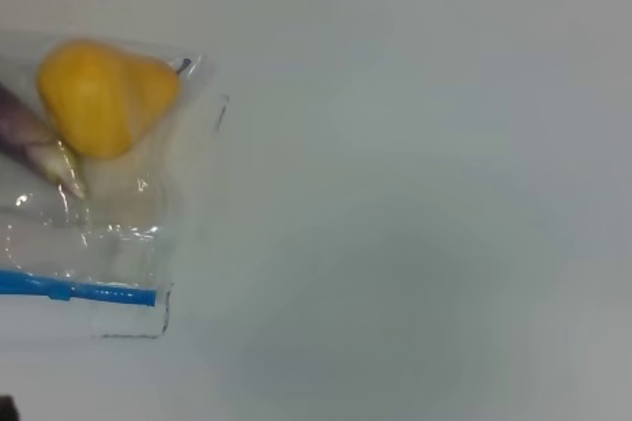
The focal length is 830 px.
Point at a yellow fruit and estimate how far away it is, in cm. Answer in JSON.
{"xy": [105, 94], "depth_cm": 51.1}
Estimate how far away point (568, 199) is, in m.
0.527
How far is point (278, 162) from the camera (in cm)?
55.2
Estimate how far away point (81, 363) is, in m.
0.452
